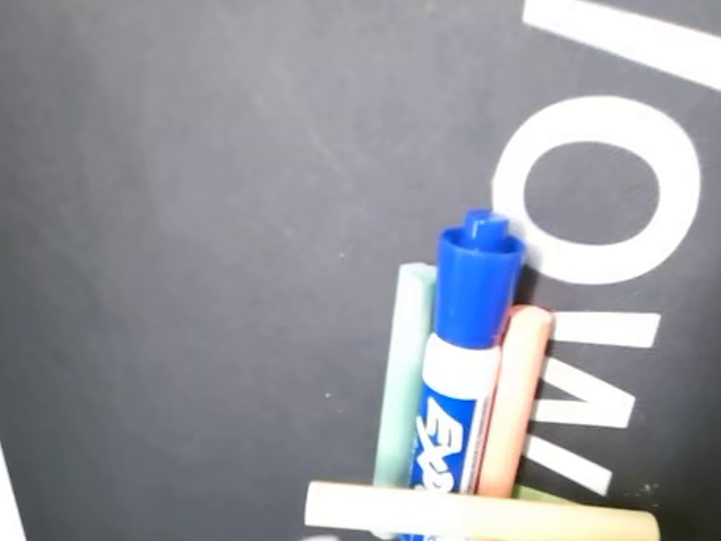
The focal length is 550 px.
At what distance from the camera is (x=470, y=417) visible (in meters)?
0.119

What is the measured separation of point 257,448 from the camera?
0.169m

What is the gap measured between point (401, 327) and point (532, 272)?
0.032 meters

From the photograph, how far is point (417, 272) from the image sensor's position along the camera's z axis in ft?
0.406

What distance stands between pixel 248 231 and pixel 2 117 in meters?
0.081

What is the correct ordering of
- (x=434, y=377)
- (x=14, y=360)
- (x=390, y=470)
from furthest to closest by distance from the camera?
(x=14, y=360), (x=390, y=470), (x=434, y=377)

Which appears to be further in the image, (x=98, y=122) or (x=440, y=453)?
(x=98, y=122)

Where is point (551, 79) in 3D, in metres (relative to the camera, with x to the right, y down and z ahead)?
(0.037, -0.037, 0.106)

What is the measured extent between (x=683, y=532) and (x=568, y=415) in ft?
0.131

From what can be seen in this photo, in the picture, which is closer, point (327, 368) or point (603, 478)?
point (603, 478)

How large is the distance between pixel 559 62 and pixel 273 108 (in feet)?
0.209

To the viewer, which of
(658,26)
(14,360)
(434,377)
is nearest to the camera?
(658,26)

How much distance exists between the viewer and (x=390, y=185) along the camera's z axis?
126 millimetres

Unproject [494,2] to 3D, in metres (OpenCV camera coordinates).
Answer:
(0.026, -0.051, 0.106)

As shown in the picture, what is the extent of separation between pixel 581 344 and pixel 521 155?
44 mm

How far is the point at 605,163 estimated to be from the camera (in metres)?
0.107

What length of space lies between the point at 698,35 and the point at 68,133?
0.152 m

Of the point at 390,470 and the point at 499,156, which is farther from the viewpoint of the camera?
the point at 390,470

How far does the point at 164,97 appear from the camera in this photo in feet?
0.467

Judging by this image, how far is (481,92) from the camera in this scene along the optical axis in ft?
0.368

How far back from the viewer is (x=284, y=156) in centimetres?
13.4

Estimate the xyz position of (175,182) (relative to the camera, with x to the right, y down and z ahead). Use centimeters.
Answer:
(-4.8, -2.3, 14.9)

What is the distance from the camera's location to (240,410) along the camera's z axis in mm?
167
